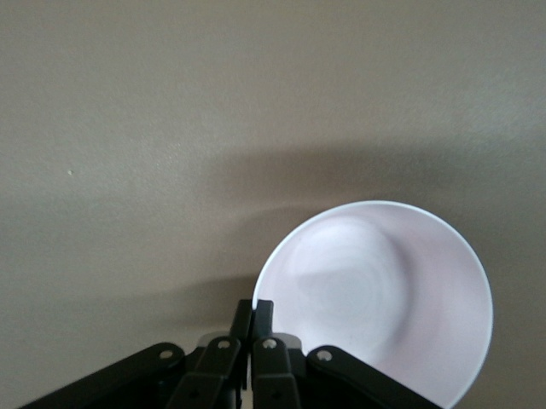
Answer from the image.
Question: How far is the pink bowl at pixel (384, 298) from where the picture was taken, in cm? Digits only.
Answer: 19.2

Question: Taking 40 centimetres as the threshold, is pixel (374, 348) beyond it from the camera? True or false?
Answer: False

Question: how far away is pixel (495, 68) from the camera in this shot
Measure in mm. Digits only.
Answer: 182

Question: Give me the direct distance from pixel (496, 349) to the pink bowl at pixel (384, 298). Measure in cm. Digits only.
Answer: 7.7

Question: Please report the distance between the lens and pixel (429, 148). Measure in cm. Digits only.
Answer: 18.5

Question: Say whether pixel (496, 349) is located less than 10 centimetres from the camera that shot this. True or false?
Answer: False

